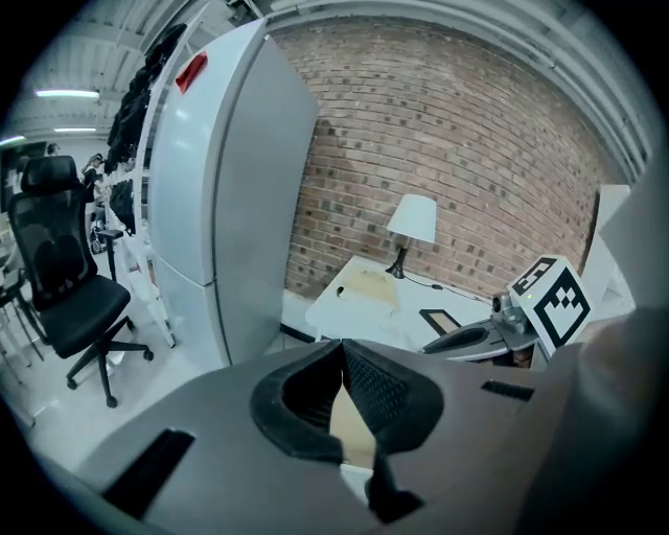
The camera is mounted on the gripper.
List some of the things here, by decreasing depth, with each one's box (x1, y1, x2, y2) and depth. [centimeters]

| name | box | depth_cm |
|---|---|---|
| white table lamp | [386, 194, 437, 279] | 57.1 |
| dark picture frame | [419, 309, 461, 336] | 42.3 |

